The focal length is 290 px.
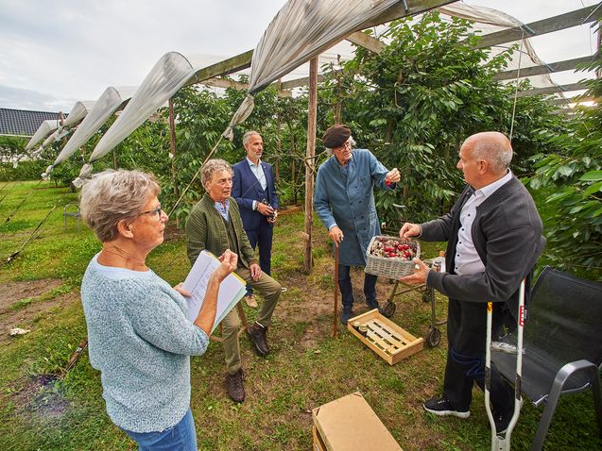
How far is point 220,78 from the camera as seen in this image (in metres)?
6.57

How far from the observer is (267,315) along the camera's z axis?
3.10 m

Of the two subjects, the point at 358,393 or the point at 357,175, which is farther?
the point at 357,175

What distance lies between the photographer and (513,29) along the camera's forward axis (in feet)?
13.3

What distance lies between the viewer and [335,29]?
7.97ft

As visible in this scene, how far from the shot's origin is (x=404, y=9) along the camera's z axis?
6.99 ft

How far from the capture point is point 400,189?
508cm

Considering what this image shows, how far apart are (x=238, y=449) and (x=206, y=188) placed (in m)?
2.16

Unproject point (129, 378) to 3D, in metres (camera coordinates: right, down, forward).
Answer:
(-0.71, 0.63, 1.17)

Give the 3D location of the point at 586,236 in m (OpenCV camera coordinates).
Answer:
(2.09, 0.08, 2.10)

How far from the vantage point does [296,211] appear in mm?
8398

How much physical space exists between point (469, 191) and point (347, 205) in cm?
135

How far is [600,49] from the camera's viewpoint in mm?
2879

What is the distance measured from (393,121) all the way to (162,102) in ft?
12.0

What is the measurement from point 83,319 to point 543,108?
12.5 m

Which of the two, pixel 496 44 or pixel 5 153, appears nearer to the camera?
pixel 496 44

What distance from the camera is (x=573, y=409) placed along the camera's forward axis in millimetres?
2247

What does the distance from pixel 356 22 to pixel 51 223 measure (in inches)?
410

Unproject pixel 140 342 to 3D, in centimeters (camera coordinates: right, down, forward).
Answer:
(-63, 46, 111)

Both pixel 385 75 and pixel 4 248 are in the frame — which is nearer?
pixel 385 75

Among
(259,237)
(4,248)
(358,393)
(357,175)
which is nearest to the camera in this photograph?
(358,393)

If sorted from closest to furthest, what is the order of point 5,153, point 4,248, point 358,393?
1. point 358,393
2. point 4,248
3. point 5,153

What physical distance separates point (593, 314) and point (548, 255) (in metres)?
0.58
